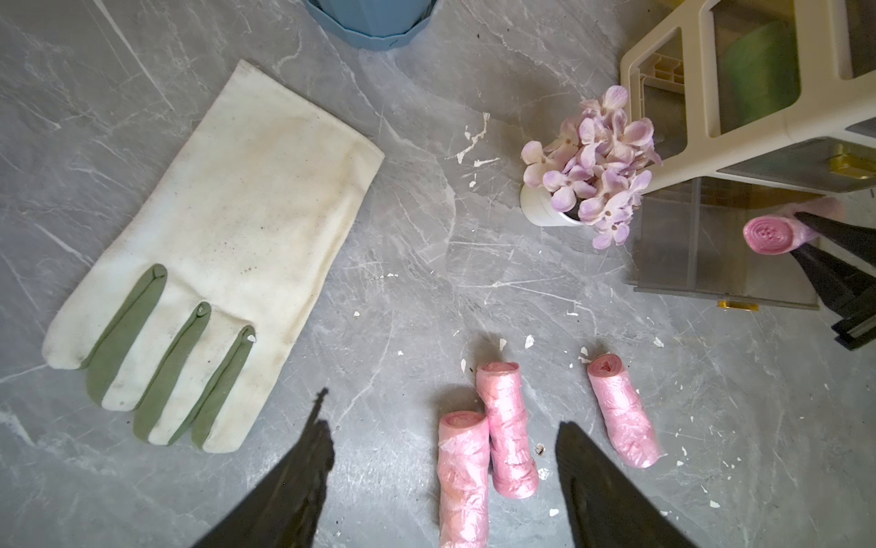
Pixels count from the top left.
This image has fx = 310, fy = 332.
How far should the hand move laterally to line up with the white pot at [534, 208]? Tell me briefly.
88 mm right or so.
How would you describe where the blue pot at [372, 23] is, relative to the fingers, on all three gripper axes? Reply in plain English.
56 mm left, 140 mm up and 244 mm forward to reach the blue pot at [372, 23].
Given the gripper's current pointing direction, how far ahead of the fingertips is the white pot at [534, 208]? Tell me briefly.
Around 218 mm to go.
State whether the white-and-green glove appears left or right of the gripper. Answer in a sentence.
I'd say left.
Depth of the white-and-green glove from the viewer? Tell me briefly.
228 mm or so.
